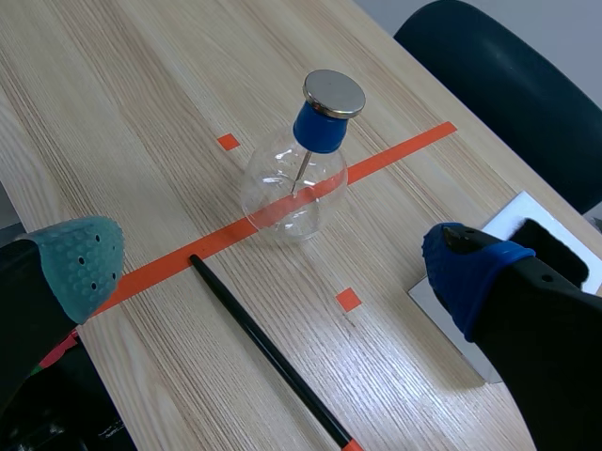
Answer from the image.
### Compute the depth of pixel (499,413) in camera coordinates. [mm] No need to be exact.
339 mm, roughly.

### Compute the depth of pixel (336,261) in camera coordinates. [mm] No need to be exact.
373 mm, roughly.

### Compute the depth of pixel (261,34) in camera coordinates. [mm] No need to be exact.
530 mm, roughly.

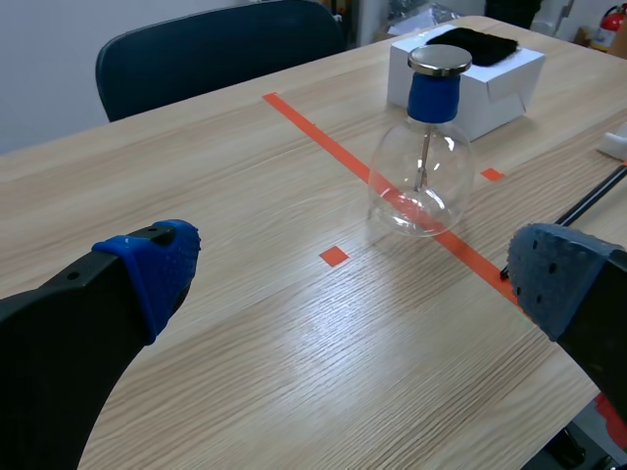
### Compute the depth of pixel (183,403) in camera coordinates. [mm] No need to be exact.
266 mm, roughly.

### Compute the depth of pixel (153,66) in camera coordinates. [mm] No need to be exact.
586 mm, roughly.

### Compute the depth of pixel (387,435) in camera coordinates. [mm] No need to be exact.
248 mm, roughly.

